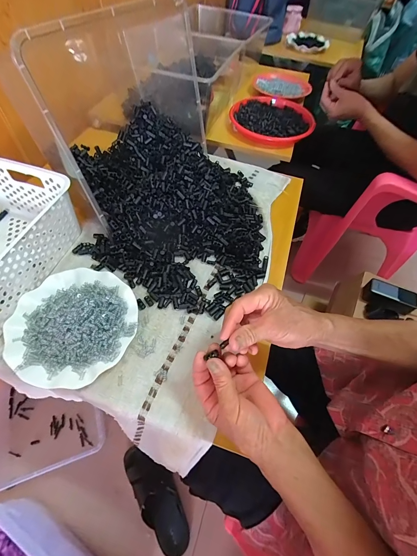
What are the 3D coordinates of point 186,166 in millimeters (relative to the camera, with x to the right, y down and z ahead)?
(-44, -223, 529)

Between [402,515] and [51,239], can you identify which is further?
[51,239]

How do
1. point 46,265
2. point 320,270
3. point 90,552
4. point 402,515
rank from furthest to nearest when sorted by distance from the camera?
1. point 320,270
2. point 90,552
3. point 46,265
4. point 402,515

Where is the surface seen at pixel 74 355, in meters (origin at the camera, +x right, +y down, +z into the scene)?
(-0.186, 0.108, 0.369)

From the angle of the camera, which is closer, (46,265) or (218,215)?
(46,265)

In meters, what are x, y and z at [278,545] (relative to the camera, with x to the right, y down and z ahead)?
(0.094, 0.361, 0.358)

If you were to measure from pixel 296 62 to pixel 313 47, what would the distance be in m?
0.088

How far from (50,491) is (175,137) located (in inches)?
35.85

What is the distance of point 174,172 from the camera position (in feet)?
1.689

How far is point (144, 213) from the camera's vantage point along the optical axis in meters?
0.494

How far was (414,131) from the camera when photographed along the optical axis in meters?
0.621

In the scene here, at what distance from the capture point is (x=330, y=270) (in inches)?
48.42

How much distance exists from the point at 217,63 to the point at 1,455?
145.2 centimetres

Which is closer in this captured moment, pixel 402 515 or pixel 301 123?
pixel 402 515

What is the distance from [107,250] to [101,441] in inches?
18.57

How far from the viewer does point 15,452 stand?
71.4 cm

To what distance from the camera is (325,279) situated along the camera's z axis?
1.261 meters

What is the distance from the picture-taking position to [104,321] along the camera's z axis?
390 mm

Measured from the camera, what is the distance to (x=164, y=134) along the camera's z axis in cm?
56.5

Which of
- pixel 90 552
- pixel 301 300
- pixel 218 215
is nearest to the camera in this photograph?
pixel 218 215

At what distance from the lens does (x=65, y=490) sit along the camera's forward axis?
68.2cm

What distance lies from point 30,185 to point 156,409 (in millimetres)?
437

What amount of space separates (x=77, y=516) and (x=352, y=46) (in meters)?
2.051
